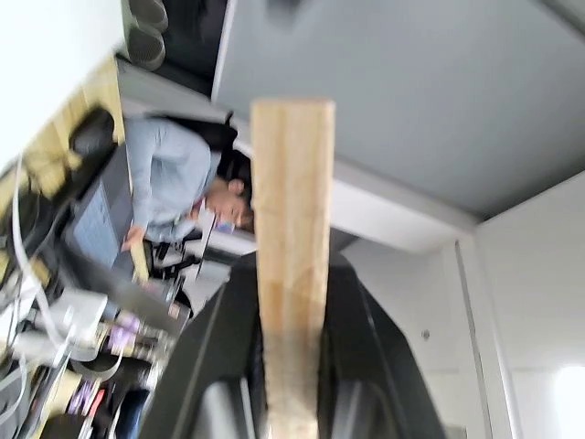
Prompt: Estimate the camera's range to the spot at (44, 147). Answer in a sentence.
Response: The spot at (44, 147) sits about 39.5 centimeters away.

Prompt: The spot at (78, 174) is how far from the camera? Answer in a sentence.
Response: It's roughly 49.2 centimeters from the lens.

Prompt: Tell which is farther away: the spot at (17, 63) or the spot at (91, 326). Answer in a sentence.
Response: The farther one is the spot at (91, 326).

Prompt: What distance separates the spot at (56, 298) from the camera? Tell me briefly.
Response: Roughly 50.0 centimeters.

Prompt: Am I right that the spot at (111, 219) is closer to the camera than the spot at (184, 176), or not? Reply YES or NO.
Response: YES.

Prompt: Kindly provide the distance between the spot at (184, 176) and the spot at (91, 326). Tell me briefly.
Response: 62.8 centimeters or so.

